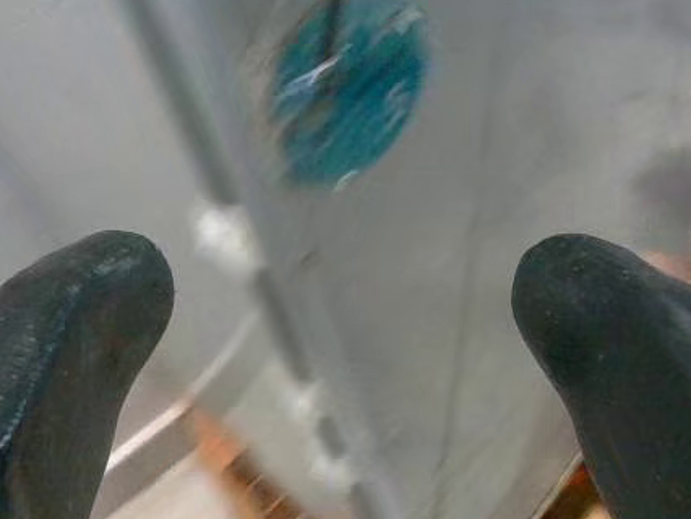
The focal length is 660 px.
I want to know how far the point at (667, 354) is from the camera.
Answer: ~2.8 inches
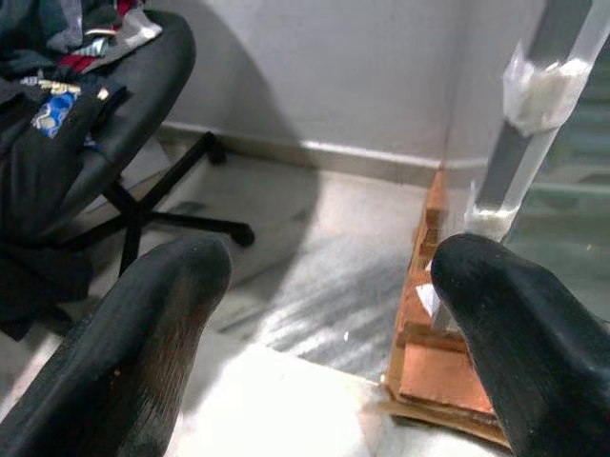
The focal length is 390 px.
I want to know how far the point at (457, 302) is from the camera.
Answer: ~3.5 inches
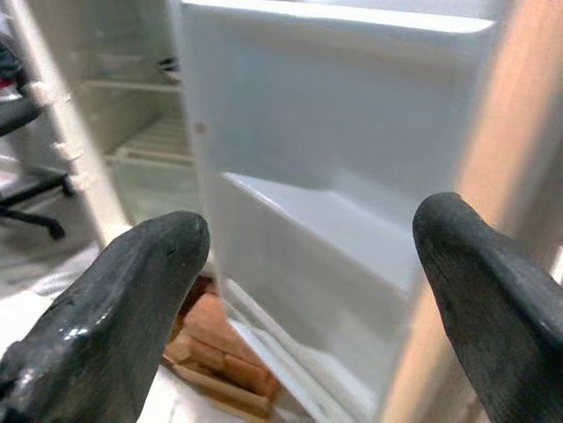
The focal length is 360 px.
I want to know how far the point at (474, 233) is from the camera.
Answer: ~3.0 inches
